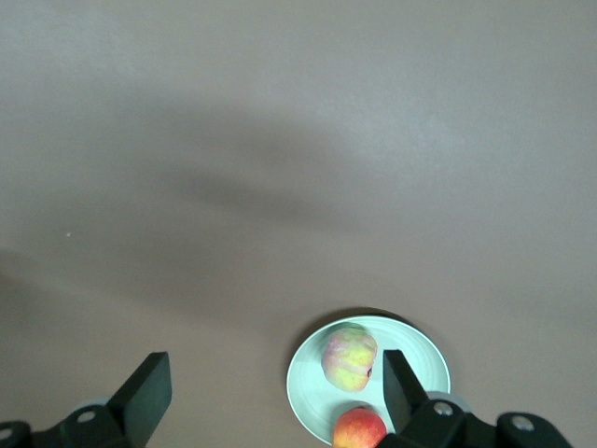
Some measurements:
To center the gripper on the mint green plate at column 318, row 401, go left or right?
right
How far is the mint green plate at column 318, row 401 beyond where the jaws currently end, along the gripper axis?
~33.9 centimeters
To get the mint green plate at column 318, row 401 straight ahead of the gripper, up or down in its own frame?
down
